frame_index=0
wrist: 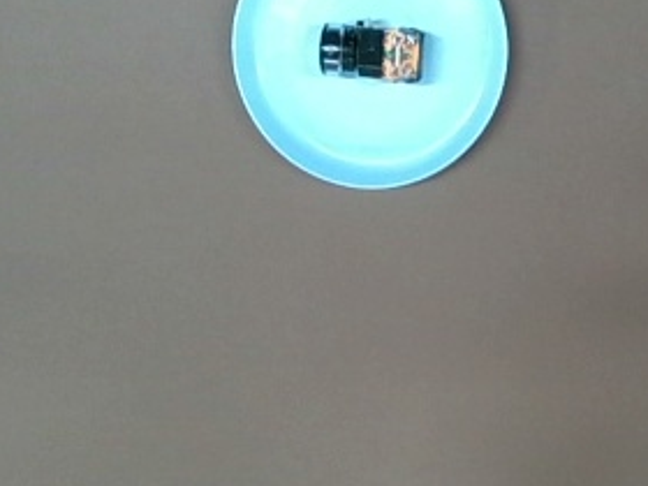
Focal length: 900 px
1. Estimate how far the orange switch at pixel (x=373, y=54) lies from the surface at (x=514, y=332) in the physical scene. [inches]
Approximately 8.7 in.
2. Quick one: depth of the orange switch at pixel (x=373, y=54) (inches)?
The camera is 23.0 in from the orange switch at pixel (x=373, y=54).
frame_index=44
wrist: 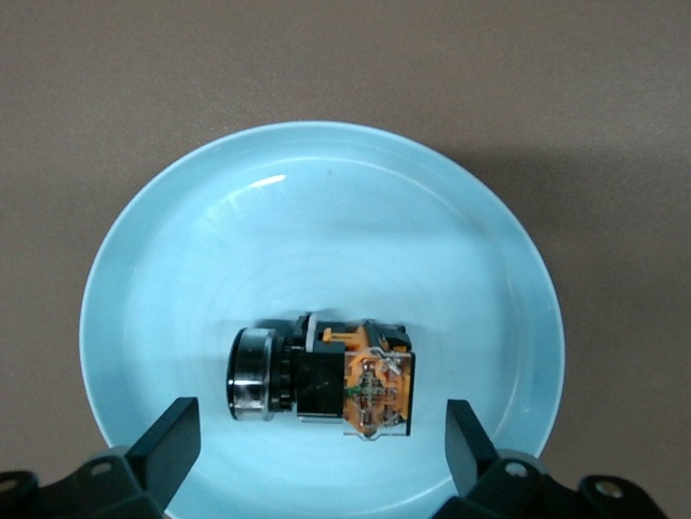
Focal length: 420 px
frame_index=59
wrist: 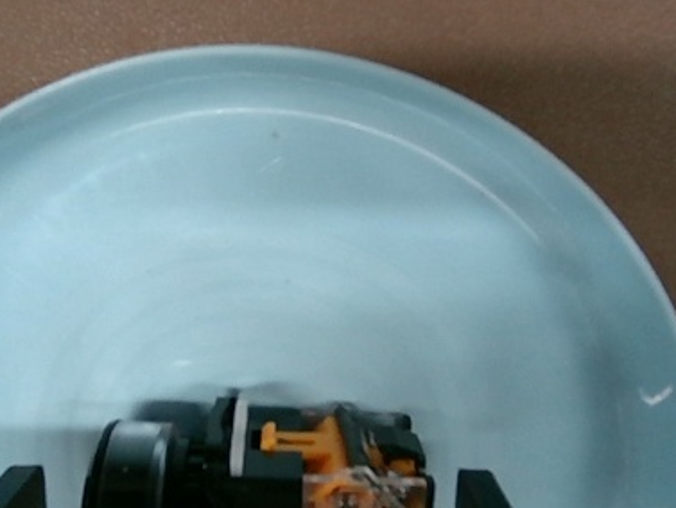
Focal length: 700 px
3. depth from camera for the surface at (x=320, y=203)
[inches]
Somewhere near 5.7 in.
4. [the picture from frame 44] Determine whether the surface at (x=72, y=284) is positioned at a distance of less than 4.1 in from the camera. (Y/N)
N
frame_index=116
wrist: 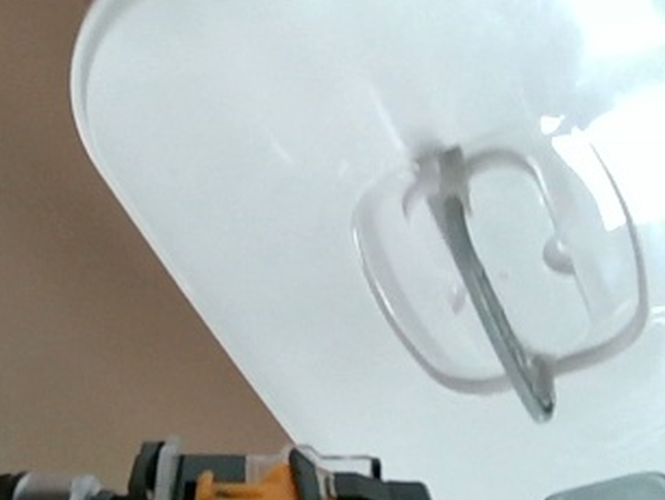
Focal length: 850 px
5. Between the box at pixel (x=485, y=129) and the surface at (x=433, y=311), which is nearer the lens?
The box at pixel (x=485, y=129) is closer.
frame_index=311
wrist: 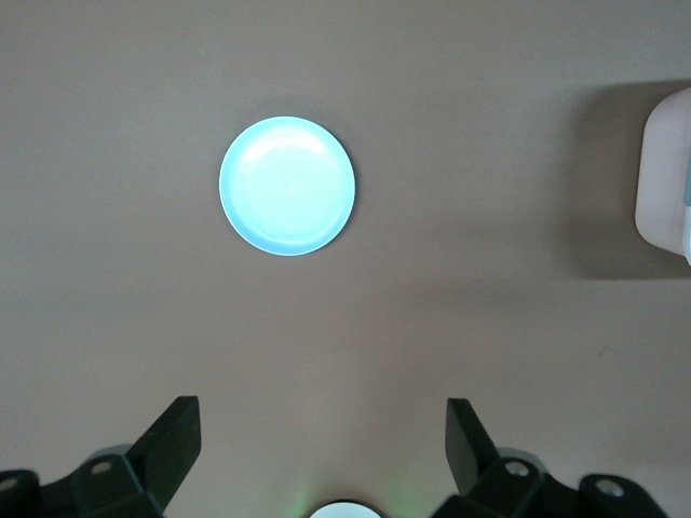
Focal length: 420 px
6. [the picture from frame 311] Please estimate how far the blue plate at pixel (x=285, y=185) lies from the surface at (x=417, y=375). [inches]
About 13.4 in, straight-line.
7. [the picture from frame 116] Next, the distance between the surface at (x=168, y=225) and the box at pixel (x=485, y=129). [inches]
It's about 4.7 in.
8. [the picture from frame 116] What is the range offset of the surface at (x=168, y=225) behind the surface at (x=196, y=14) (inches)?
Close to 2.1 in.
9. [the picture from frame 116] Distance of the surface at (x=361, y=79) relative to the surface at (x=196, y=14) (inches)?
Around 2.3 in.
